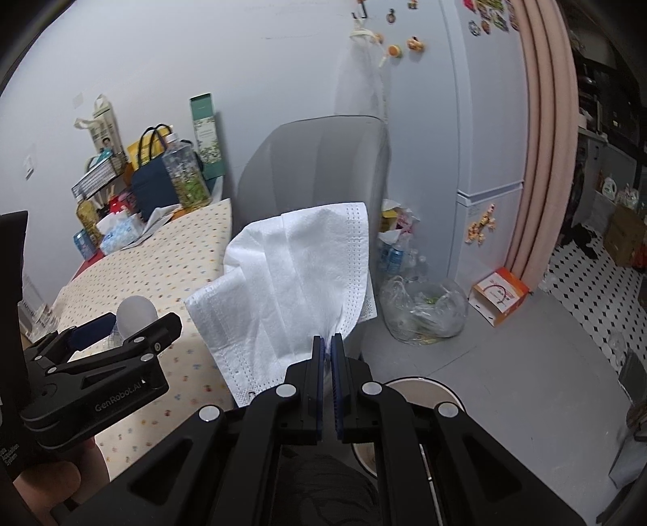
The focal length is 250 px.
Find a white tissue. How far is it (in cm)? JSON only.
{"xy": [295, 282], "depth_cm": 12.2}
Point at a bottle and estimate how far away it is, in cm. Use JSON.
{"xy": [180, 163], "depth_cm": 51.8}
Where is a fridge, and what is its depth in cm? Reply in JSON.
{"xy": [459, 94], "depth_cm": 51.4}
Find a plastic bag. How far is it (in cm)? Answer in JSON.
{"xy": [421, 313], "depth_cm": 89.8}
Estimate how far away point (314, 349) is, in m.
0.11
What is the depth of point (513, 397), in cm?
68.5
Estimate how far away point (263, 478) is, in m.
0.04
